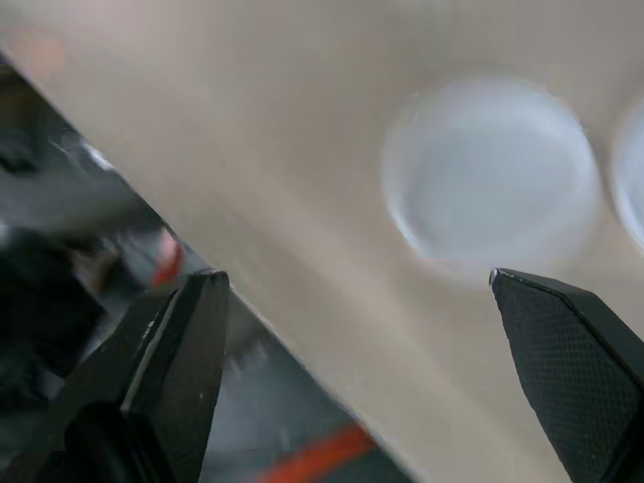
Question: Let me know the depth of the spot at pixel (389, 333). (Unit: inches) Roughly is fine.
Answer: It's about 5 in away.

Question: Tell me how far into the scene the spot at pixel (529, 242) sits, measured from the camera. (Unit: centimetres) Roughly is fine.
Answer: The depth is 12 cm.

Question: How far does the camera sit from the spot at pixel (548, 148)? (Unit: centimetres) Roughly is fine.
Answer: I'd estimate 12 cm.

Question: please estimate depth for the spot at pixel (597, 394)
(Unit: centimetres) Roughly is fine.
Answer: Close to 6 cm.

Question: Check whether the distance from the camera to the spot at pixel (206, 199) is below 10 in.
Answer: Yes

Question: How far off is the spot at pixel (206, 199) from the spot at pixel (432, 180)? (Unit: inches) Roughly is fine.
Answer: 3 in

